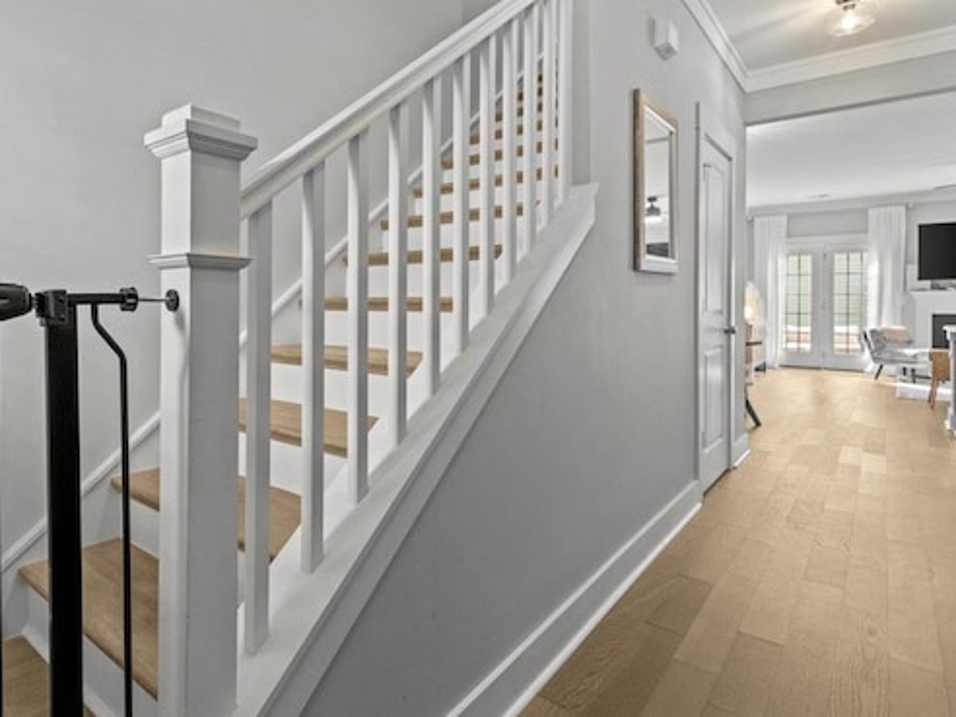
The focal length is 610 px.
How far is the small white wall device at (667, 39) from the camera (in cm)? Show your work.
Edges: (664, 19), (665, 59)
Actual size ≈ 17.7 cm
Size in the image = √((665 - 664)² + (59 - 19)²) = 40 px
Depth = focal length × actual size / size in the image = 610 × 17.7 / 40 = 269.9 cm
